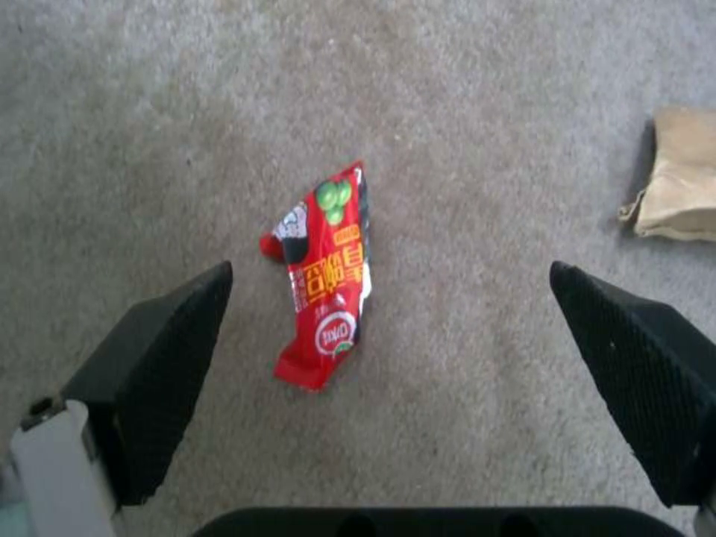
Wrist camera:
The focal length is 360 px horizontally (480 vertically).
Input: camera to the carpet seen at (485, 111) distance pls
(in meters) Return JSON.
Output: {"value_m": 0.215}
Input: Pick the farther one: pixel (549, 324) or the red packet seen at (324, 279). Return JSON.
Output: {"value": "pixel (549, 324)"}
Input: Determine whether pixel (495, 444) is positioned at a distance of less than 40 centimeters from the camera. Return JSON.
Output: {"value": true}
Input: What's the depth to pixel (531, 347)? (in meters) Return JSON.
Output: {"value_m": 0.189}
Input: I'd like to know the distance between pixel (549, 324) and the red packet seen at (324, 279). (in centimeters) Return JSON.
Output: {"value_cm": 12.6}
